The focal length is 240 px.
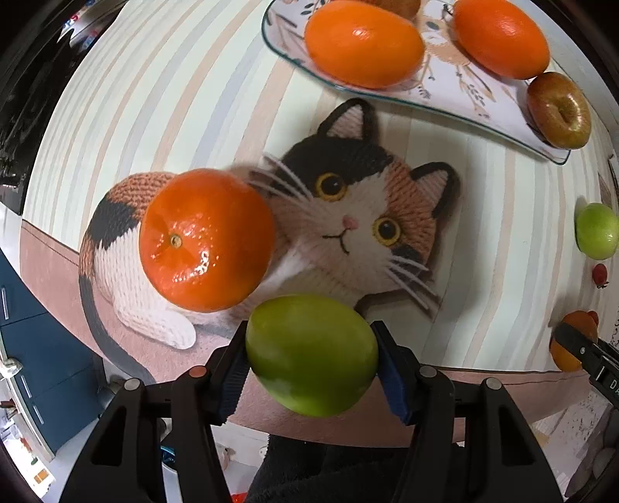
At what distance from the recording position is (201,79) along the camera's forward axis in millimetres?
119

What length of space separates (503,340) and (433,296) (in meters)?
0.081

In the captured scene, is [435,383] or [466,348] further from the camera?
[466,348]

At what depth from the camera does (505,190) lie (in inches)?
4.75

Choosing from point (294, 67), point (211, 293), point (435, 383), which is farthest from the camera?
point (294, 67)

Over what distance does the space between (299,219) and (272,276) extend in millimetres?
33

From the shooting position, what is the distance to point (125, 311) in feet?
0.431

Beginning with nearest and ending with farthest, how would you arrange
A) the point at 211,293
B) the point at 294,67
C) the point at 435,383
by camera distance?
1. the point at 435,383
2. the point at 211,293
3. the point at 294,67

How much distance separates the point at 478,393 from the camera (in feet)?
0.197

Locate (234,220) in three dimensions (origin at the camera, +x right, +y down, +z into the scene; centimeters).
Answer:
(-2.8, -1.5, 8.2)

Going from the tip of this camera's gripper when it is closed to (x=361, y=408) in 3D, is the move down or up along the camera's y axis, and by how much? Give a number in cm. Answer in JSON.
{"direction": "down", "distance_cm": 6.1}

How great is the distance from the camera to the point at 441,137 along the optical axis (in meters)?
0.120

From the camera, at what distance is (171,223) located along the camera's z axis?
78 millimetres

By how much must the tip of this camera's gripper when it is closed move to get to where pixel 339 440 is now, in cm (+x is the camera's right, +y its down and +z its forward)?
(2.0, 9.3, 0.4)

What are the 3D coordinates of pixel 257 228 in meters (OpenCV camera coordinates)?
(-0.021, -0.013, 0.090)

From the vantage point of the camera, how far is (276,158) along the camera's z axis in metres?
0.123

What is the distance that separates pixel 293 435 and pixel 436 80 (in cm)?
26.8

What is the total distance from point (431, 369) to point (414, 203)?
90mm

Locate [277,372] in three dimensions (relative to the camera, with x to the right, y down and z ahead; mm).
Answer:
(-13, 42, 83)

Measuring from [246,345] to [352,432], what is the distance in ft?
0.357

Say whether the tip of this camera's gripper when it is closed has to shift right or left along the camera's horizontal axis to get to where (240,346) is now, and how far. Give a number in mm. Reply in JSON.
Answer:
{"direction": "left", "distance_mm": 30}

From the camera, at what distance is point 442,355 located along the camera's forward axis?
0.129 metres

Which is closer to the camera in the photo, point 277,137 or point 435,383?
point 435,383

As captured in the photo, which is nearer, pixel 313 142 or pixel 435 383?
pixel 435 383

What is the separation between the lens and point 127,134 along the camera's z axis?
12.3 centimetres

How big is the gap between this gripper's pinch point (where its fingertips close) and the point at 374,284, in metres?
0.042

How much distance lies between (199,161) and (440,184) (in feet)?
0.479
